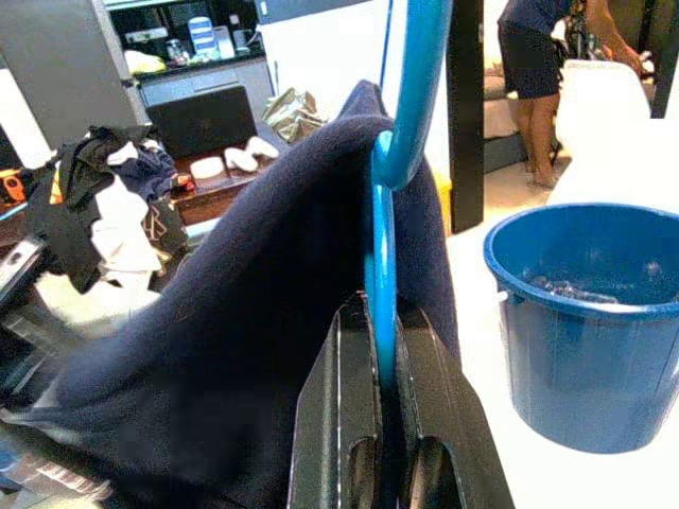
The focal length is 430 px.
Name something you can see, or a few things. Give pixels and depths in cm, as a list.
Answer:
- blue bucket (582,318): 51.9 cm

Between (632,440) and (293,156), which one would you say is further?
(632,440)

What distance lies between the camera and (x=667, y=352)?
21.07 inches

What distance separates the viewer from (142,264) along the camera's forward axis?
1.022 meters

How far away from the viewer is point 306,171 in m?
0.092

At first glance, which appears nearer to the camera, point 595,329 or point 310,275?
point 310,275

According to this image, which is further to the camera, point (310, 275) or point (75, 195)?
point (75, 195)

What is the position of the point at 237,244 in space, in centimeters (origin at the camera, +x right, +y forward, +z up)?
(-2.2, 9.3, 0.1)

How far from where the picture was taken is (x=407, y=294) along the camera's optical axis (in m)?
0.105

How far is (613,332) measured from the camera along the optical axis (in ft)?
1.681

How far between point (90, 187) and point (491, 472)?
3.707ft

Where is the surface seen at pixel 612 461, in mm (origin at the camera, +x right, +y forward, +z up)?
(387, 604, -303)

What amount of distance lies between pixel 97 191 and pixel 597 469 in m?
1.103

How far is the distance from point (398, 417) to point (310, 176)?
0.169 feet

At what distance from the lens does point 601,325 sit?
1.676ft

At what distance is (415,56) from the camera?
0.201 ft

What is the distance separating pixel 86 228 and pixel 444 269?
1.052 m

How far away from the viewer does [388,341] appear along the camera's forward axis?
3.12 inches
